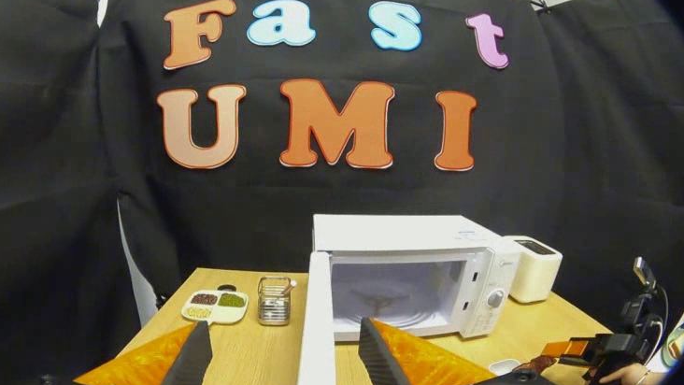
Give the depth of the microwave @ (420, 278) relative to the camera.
29.3 in.
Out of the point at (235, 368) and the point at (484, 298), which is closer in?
The point at (235, 368).
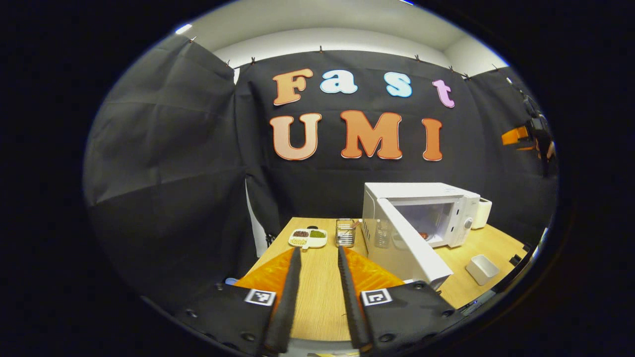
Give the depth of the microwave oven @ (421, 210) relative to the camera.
22.8 in.
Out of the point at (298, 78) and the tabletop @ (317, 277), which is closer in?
The tabletop @ (317, 277).
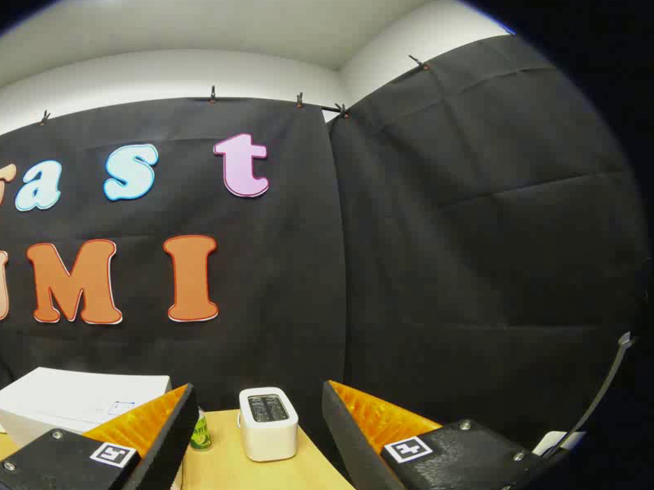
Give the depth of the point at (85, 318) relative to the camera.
20.6 in.
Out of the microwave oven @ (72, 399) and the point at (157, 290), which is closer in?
The microwave oven @ (72, 399).
